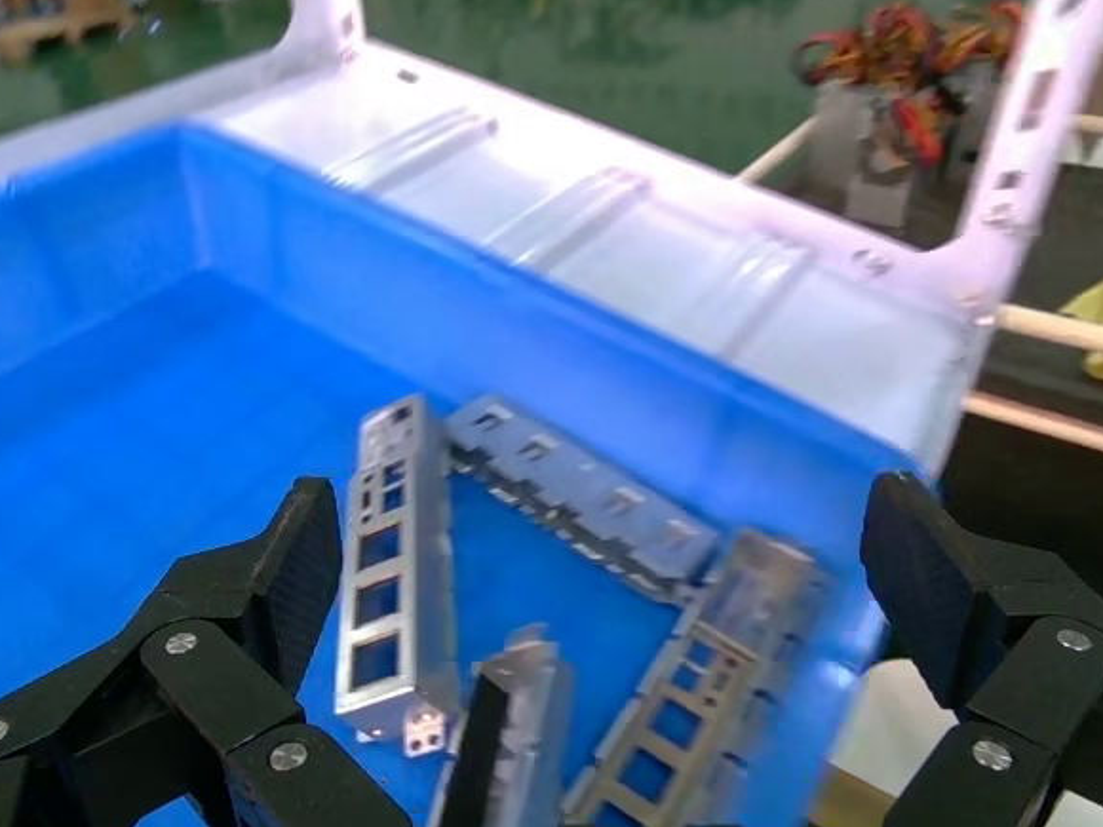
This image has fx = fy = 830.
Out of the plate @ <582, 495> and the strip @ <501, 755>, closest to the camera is the strip.
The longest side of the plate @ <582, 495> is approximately 0.12 metres.
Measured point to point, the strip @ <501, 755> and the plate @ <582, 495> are 0.11 metres apart.
